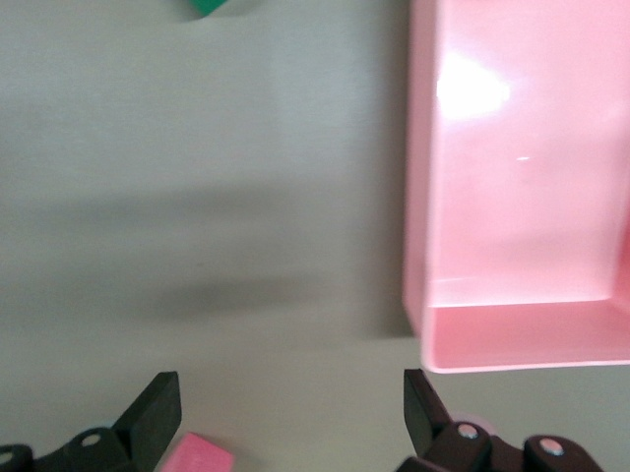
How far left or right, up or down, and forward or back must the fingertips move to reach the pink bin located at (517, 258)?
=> 217 mm to the right, then 13 mm up, then 224 mm forward.
